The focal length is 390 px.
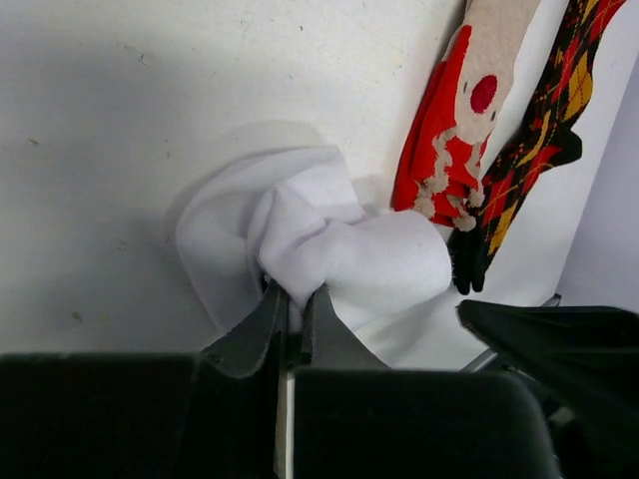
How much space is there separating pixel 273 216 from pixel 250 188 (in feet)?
0.04

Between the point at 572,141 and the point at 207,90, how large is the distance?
0.34 meters

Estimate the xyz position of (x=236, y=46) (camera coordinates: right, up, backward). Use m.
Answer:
(-0.026, 0.062, -0.124)

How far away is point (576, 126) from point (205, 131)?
17.82 inches

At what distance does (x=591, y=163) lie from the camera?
53.5 centimetres

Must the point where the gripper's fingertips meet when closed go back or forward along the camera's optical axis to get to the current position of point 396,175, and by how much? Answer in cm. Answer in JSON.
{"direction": "forward", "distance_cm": 6.1}

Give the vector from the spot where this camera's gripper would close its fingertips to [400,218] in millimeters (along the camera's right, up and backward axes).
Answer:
(41, 28, -17)

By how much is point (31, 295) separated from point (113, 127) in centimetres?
5.1

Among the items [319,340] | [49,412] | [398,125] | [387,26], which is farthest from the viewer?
[398,125]

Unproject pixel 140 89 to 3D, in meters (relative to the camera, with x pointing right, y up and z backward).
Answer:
(-0.050, 0.043, -0.108)

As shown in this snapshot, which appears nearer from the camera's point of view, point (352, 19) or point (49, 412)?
point (49, 412)

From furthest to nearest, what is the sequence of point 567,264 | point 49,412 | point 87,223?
1. point 567,264
2. point 87,223
3. point 49,412

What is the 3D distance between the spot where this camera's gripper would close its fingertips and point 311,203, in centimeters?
3.3

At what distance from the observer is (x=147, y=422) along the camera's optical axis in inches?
1.20

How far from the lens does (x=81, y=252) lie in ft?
0.36

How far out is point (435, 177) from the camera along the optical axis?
0.21 metres

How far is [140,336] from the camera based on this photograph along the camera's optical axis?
13.3cm

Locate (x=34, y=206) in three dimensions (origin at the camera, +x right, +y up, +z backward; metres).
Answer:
(-0.073, 0.009, -0.100)

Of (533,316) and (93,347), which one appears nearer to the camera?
(93,347)

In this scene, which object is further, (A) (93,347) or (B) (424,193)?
(B) (424,193)

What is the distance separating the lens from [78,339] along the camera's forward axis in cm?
11.8

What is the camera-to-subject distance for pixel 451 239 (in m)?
0.28

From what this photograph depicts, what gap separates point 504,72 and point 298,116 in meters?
0.15

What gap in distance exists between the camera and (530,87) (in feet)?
0.99

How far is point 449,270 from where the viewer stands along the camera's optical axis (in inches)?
6.39

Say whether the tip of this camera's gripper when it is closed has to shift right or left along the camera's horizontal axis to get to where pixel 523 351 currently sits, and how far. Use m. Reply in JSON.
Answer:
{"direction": "right", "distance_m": 0.092}

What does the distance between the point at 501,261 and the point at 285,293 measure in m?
0.32
